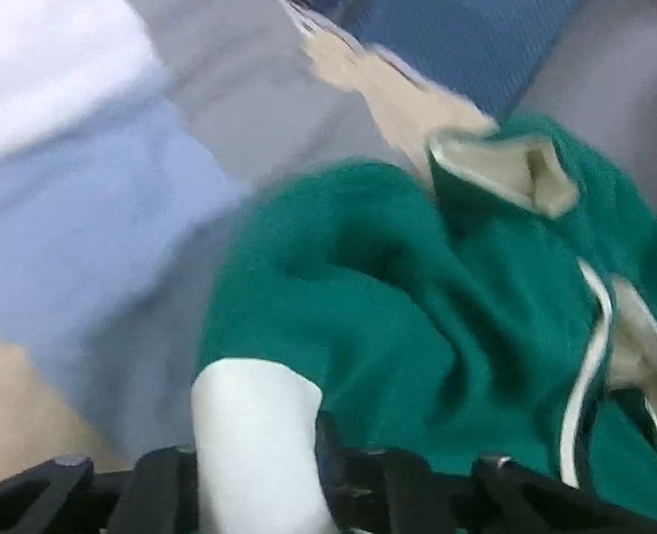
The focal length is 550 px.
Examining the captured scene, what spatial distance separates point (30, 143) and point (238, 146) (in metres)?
0.118

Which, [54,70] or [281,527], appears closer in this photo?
[281,527]

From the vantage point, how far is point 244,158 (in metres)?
0.301

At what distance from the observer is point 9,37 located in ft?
0.678

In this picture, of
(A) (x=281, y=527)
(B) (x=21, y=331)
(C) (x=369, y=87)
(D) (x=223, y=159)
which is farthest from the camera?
(C) (x=369, y=87)

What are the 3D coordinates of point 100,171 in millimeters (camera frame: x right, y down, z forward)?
(-106, -46, 243)

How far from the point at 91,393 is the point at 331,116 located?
0.243 m

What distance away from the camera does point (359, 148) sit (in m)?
0.363

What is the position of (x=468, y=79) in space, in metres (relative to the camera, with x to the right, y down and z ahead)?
(0.300, -0.399, 1.114)

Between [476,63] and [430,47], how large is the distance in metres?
0.101

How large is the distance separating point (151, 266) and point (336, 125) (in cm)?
17.6

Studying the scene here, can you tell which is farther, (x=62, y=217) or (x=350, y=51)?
(x=350, y=51)

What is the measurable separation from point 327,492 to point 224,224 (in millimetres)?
195

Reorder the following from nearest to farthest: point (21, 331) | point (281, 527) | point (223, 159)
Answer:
point (281, 527)
point (21, 331)
point (223, 159)

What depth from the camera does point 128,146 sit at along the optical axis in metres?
0.259

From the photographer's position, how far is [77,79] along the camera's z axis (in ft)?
0.762

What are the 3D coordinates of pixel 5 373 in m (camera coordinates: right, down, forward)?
(-0.122, 0.039, 0.183)

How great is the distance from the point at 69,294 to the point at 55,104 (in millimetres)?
88

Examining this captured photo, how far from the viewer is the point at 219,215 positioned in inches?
10.79

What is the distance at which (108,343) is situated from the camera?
214 millimetres

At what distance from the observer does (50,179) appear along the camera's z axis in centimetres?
22.6

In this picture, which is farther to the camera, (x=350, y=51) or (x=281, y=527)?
(x=350, y=51)

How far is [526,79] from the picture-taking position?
1096mm
